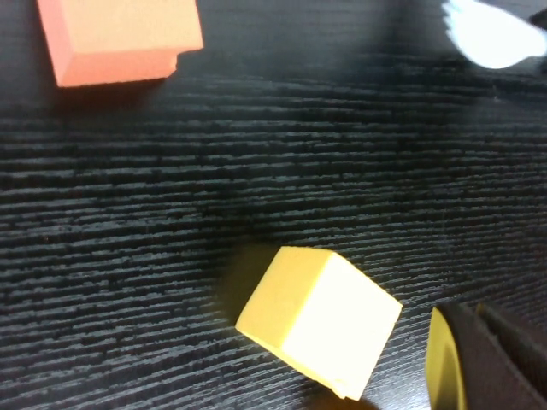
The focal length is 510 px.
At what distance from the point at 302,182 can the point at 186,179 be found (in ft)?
0.162

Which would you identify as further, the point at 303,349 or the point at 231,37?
the point at 231,37

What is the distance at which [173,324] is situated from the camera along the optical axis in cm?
18.3

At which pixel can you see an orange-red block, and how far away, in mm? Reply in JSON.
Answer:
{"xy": [120, 38], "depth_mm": 144}

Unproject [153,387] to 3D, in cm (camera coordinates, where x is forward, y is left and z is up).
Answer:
(7.7, 1.7, -2.6)

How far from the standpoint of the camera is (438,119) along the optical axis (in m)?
0.248

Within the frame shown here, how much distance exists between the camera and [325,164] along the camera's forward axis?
216mm

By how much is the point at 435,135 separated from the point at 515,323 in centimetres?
16.3

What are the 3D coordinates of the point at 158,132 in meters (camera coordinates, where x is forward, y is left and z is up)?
(0.185, 0.040, 0.028)

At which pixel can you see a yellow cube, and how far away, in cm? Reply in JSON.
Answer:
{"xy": [320, 328], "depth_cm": 16.5}

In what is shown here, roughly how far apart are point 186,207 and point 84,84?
0.176 ft

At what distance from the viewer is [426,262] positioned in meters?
0.238

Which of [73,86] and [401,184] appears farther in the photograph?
[401,184]

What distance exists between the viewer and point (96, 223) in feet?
0.568

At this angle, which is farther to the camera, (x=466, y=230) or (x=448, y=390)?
(x=466, y=230)

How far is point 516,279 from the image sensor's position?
0.265 metres

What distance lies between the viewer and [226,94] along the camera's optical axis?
7.79 inches

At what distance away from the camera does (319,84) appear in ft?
0.715

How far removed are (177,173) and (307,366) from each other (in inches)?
3.19
